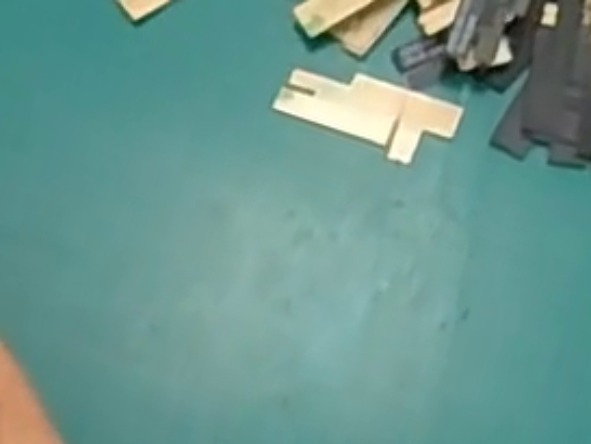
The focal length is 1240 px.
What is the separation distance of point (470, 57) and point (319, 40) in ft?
0.118

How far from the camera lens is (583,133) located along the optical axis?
27.6cm

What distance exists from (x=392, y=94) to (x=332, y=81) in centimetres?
1.4

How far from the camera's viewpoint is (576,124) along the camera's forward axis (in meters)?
0.277

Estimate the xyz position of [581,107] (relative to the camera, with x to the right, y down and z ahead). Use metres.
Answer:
(0.065, -0.026, 0.279)

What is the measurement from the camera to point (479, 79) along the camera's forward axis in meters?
0.284

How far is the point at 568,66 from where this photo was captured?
0.930 feet

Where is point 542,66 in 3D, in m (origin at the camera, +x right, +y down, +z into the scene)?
(0.057, -0.036, 0.285)

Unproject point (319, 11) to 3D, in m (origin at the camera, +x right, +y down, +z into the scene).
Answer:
(0.006, -0.048, 0.285)

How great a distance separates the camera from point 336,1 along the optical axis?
28.5cm

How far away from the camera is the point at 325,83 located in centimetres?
28.4

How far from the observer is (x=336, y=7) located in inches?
11.16

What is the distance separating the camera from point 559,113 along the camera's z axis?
0.909ft

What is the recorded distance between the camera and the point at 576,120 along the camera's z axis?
27.6 cm
